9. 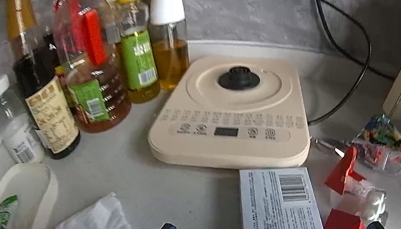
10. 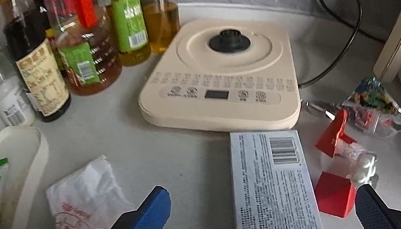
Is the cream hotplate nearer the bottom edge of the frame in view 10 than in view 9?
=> no
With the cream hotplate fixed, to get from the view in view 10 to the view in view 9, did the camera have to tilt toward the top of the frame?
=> yes
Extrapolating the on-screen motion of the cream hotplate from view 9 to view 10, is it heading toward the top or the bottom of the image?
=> the top
